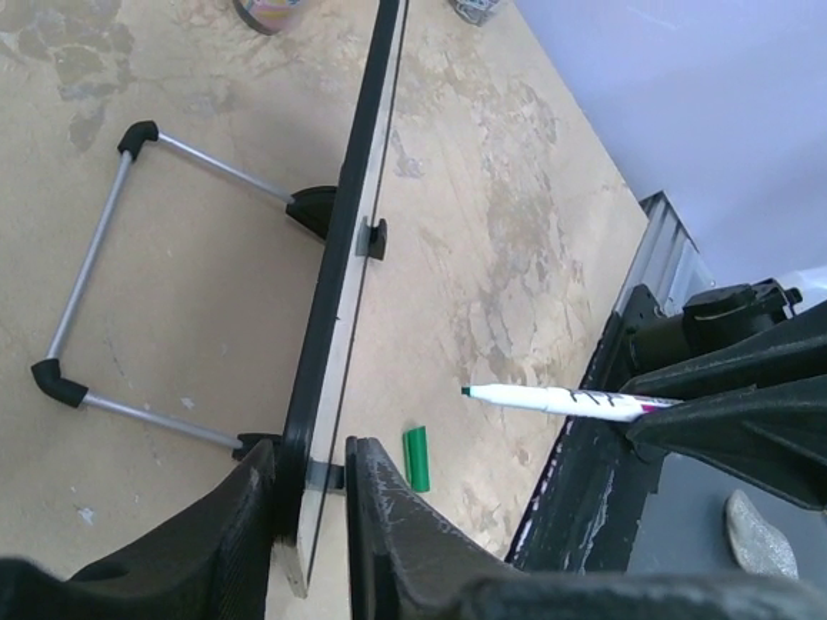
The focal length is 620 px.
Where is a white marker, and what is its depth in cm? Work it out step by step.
Pixel: (557, 400)
Edge pixels: (462, 388), (650, 411)
Apparent size = √((650 - 462)² + (411 - 388)²) = 189 px
Physical size ≈ 7.0 cm
Distance from the camera = focal length × physical size / apparent size = 620 × 7.0 / 189 = 23.0 cm
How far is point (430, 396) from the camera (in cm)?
42.3
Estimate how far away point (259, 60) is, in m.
0.409
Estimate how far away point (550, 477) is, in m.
0.478
